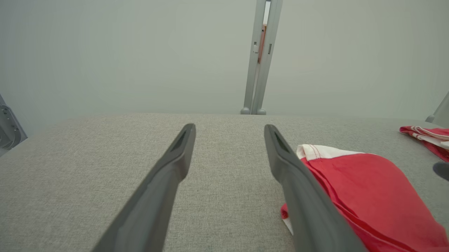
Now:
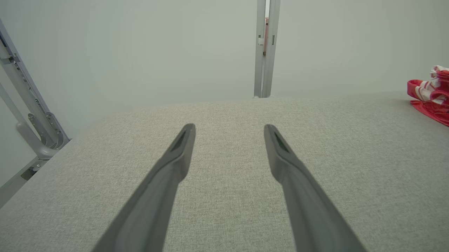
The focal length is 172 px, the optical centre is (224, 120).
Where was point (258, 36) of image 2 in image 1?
[253, 43]
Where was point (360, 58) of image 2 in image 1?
[358, 77]
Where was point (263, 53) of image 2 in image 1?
[258, 61]
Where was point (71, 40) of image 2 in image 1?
[35, 25]
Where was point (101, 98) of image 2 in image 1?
[67, 94]
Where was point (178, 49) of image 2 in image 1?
[161, 48]
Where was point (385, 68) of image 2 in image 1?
[381, 90]
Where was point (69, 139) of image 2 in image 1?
[28, 138]
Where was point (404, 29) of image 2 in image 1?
[405, 51]
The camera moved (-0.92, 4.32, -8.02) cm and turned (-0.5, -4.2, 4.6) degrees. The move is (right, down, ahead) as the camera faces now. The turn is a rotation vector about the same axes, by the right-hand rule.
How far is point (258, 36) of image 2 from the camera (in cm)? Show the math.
Same point in image 1: (253, 43)
Lens distortion: small
Corrected for the turn = (253, 43) rotated by (0.5, 4.2, -4.6) degrees = (260, 37)
Parallax in x = 260 - 258 = 2 px, too small to triangulate
Depth by eye ~ 67.7 cm
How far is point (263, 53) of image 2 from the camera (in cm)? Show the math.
Same point in image 1: (258, 61)
Lens distortion: small
Corrected for the turn = (258, 61) rotated by (0.5, 4.2, -4.6) degrees = (266, 55)
Parallax in x = 266 - 263 = 3 px, too small to triangulate
Depth by eye ~ 71.3 cm
